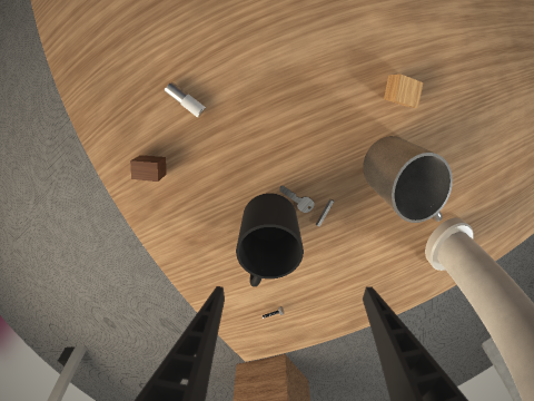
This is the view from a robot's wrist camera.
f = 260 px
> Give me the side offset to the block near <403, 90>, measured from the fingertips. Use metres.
0.125 metres to the right
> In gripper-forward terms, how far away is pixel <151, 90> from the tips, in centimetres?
Around 19.1 centimetres
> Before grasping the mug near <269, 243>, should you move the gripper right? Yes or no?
No
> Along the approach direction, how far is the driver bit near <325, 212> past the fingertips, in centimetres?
Around 19.5 centimetres
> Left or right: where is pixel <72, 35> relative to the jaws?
Left
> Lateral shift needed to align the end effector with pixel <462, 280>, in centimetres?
23.6 centimetres to the right
